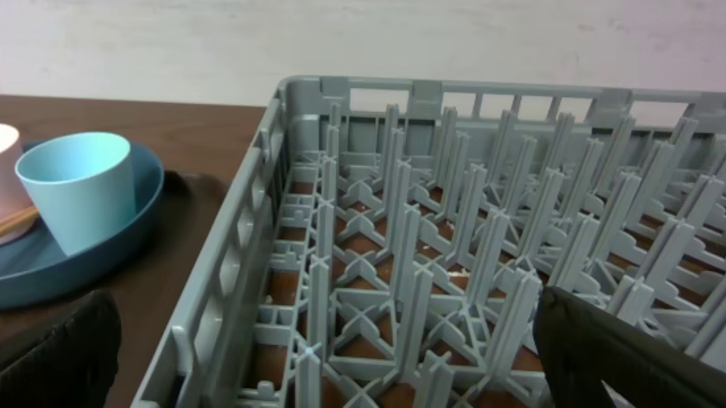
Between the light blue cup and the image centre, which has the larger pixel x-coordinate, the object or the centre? The centre.
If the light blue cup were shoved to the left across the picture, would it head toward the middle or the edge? The edge.
